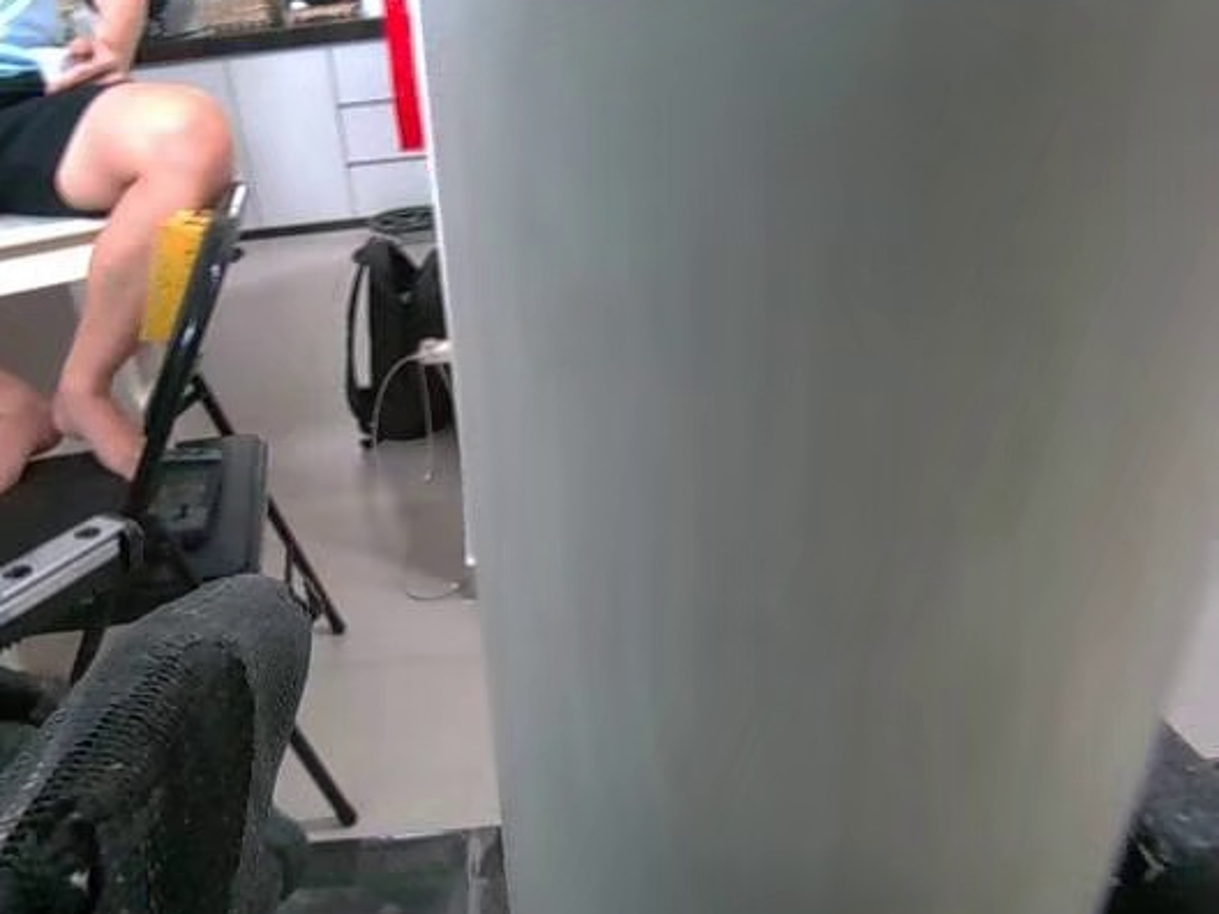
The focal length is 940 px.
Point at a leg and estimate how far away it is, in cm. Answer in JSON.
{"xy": [148, 155], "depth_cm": 94.5}
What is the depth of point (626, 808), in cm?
6.1
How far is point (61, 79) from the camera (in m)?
1.018
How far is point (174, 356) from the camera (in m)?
0.861
